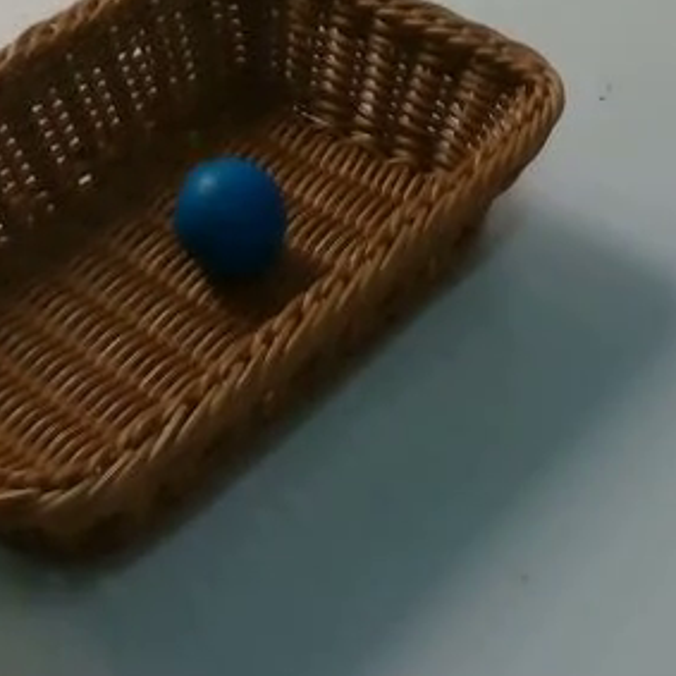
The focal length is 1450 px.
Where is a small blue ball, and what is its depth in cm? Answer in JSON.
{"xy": [230, 213], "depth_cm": 54.2}
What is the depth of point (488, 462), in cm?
52.0
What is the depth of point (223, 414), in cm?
45.6
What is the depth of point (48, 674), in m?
0.458
